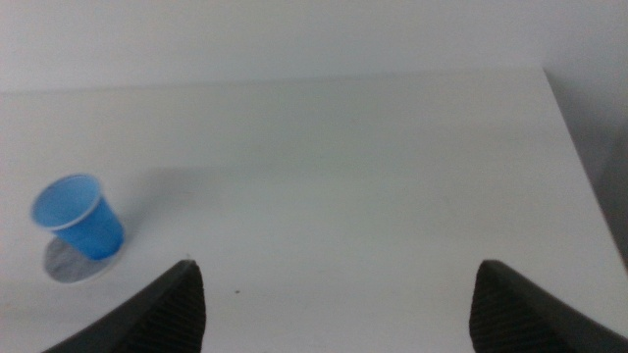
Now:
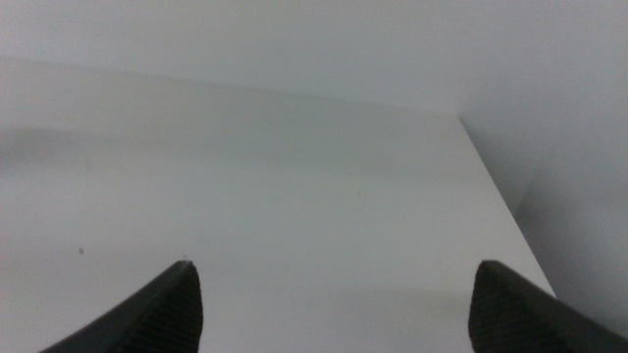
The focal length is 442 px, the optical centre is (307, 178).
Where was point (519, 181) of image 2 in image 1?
[612, 118]
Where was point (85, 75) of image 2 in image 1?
[180, 91]
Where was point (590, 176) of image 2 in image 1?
out of view
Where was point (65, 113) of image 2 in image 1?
[178, 145]
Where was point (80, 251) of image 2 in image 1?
[231, 295]
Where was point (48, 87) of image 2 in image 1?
[156, 115]
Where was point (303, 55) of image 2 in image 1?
[373, 40]
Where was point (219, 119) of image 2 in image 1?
[304, 125]
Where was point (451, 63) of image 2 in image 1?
[531, 20]
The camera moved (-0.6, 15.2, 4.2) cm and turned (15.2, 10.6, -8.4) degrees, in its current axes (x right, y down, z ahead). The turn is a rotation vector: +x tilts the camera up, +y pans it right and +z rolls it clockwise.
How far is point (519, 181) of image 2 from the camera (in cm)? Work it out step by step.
Match in image 1: (612, 118)
Lens distortion: small
Corrected for the turn = (612, 118) rotated by (-15.2, -10.6, 8.4) degrees = (503, 272)
Disparity in y = 272 - 181 = 91 px
Pixels from centre = 272 - 178 = 94 px
Depth = (focal length · move down - pixels from centre · move ahead) / disparity = (442 · 15.2 - 94 · 4.2) / 91 = (6718.4 - 394.8) / 91 = 6323.6 / 91 = 69.5 cm
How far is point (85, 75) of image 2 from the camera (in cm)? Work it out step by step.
Match in image 1: (180, 91)
Lens distortion: small
Corrected for the turn = (180, 91) rotated by (-15.2, -10.6, 8.4) degrees = (96, 183)
Disparity in y = 183 - 75 = 108 px
Pixels from centre = 183 - 178 = 5 px
Depth = (focal length · move down - pixels from centre · move ahead) / disparity = (442 · 15.2 - 5 · 4.2) / 108 = (6718.4 - 21) / 108 = 6697.4 / 108 = 62.0 cm
